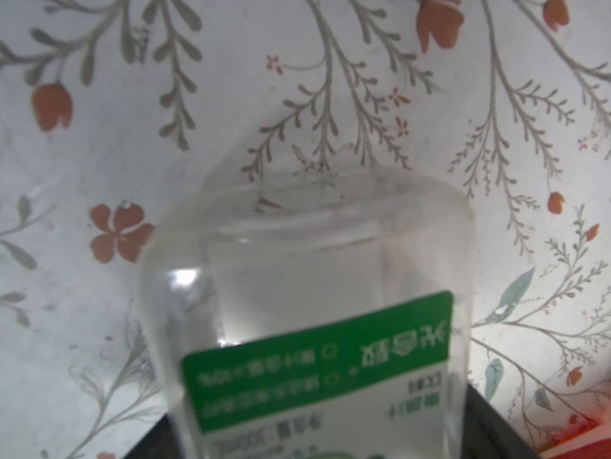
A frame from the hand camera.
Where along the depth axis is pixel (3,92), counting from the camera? 7.0 centimeters
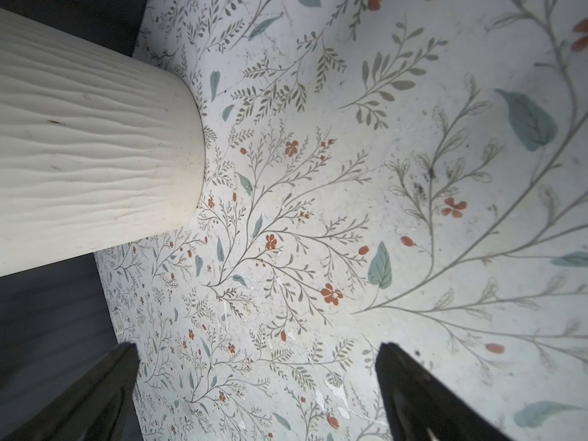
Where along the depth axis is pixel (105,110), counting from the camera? 20.3 centimeters
